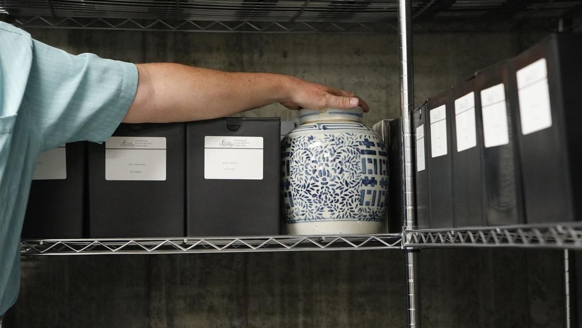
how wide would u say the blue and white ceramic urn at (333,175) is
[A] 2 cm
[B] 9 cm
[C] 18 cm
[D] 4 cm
[C]

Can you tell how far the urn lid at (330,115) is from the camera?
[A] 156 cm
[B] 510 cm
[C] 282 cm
[A]

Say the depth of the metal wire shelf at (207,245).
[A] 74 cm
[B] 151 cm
[B]

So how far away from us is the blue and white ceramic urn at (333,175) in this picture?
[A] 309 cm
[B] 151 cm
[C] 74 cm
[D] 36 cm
[B]

